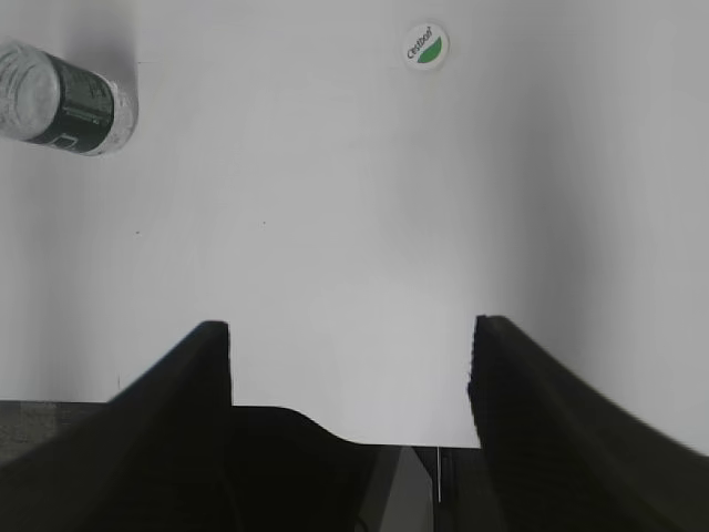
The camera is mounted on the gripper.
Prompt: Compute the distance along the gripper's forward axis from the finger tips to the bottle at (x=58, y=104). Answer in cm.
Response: ~24.2 centimetres

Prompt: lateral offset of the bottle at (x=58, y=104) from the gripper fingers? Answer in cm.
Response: left 17.3 centimetres

